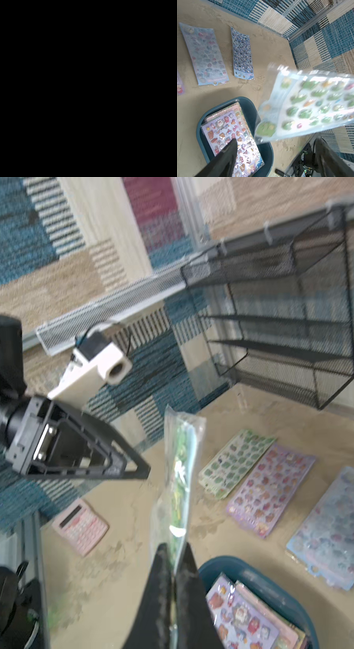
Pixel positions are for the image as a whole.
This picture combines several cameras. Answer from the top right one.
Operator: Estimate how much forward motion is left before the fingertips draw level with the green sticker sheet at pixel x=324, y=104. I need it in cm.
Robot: 4.7 cm
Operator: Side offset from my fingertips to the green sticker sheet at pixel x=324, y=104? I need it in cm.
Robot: 6.4 cm right
